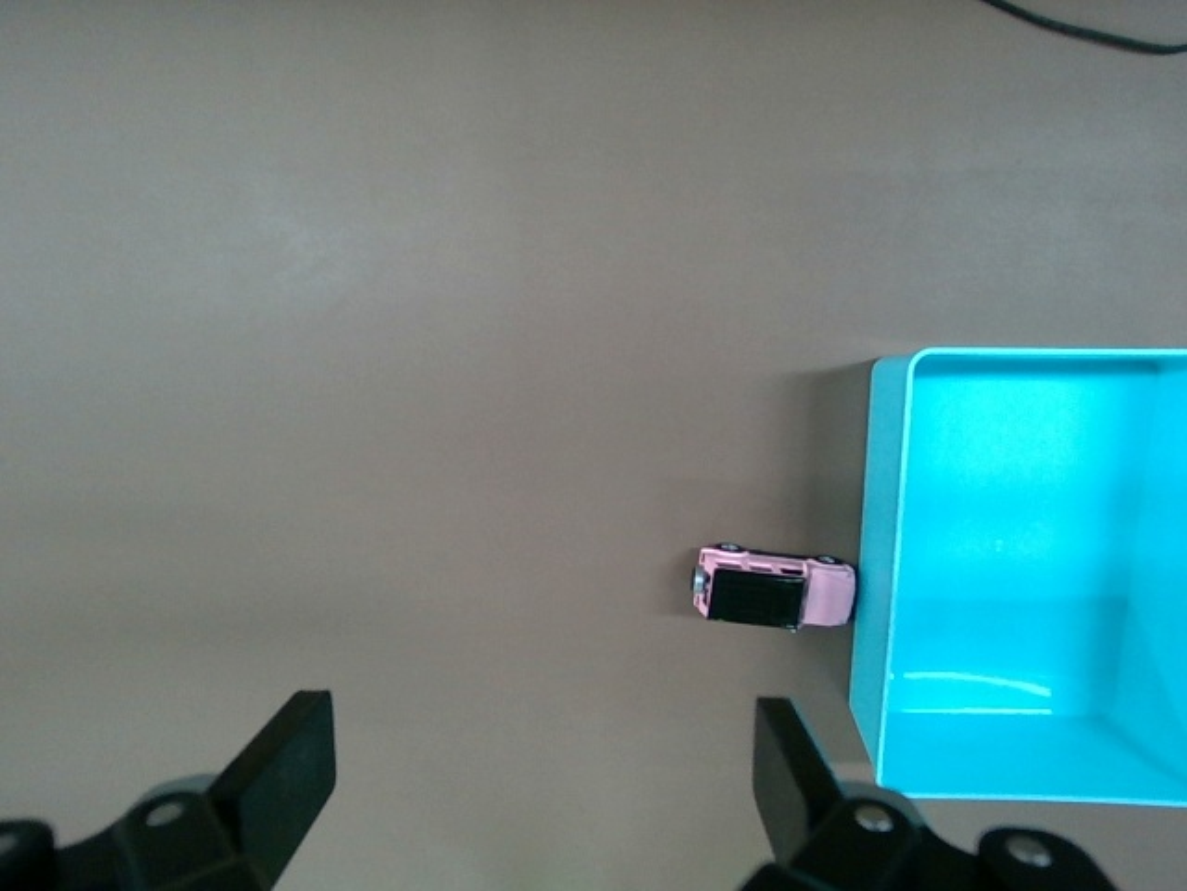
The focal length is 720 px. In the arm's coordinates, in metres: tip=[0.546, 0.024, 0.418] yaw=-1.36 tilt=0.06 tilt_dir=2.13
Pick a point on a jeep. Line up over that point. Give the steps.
Jeep: pixel (774, 587)
Going straight down, the gripper lands at: (608, 451)
Offset right in the picture: about 0.125 m
Offset up in the picture: about -0.097 m
Picture right, in the arm's axes = (cos(yaw), sin(yaw)) = (cos(-1.36), sin(-1.36)) = (0.209, -0.978)
Picture up, in the arm's axes = (-sin(yaw), cos(yaw)) = (0.978, 0.209)
Move = offset right * picture right + offset up * picture up = 0.125 * (0.209, -0.978) + (-0.097) * (0.978, 0.209) = (-0.069, -0.143) m
Goal = tip + move = (0.546, 0.024) + (-0.069, -0.143) = (0.477, -0.119) m
Length of the move = sqrt((-0.069)^2 + (-0.143)^2) = 0.159 m
Lined up before the move (within 0.02 m)? 0.159 >= 0.02, so no
